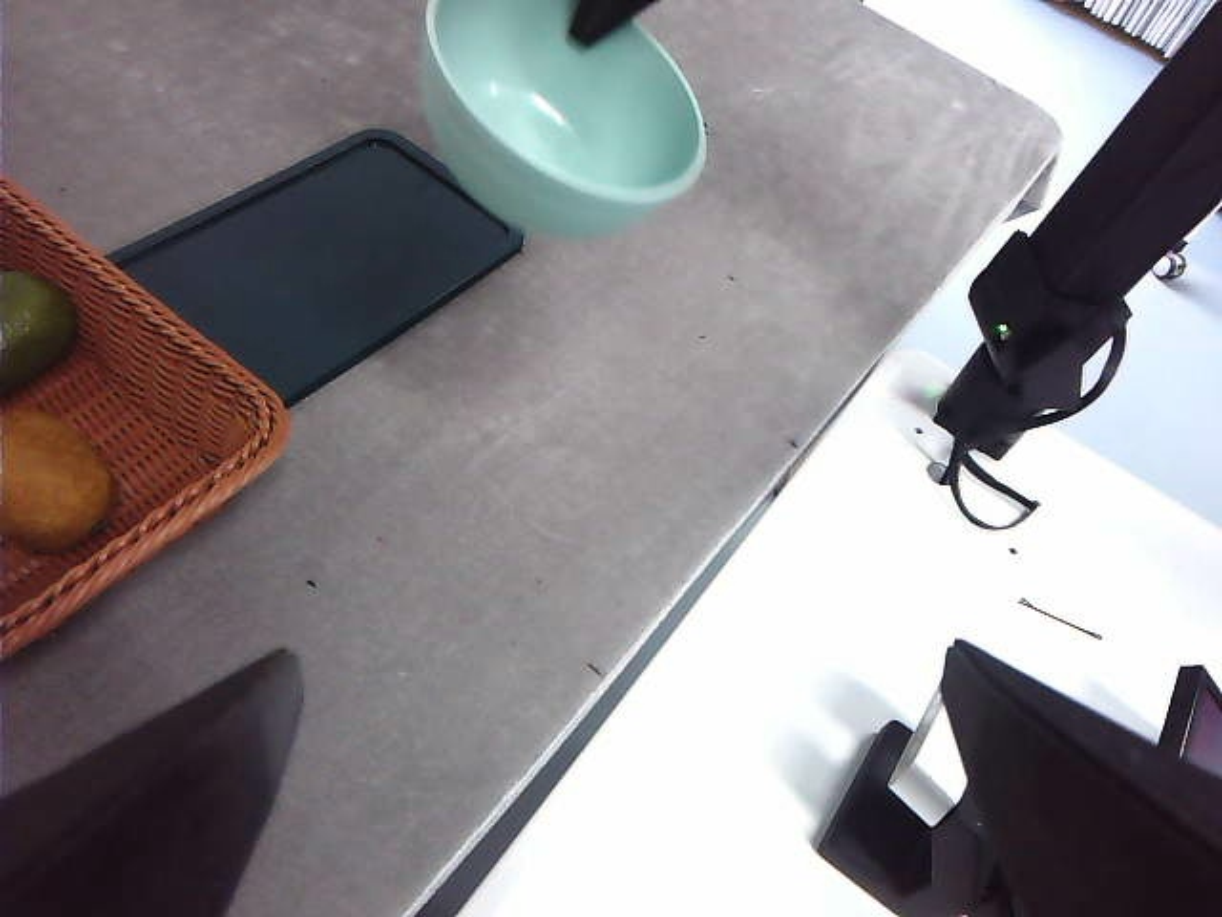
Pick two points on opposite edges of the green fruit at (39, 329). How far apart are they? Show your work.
Physical span ≈ 5.3 cm
Endpoints: (39, 277), (39, 377)
Apparent span = 377 - 277 = 100 px
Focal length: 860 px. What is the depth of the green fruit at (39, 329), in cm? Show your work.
Depth = focal length * physical span / apparent span = 860 * 5.3 / 100 = 45.6 cm
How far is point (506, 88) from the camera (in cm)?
45.6
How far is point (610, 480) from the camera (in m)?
0.541
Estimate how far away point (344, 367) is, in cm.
54.9
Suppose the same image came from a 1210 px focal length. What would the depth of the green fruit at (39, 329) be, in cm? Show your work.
Depth = focal length * physical span / apparent span = 1210 * 5.3 / 100 = 64.1 cm
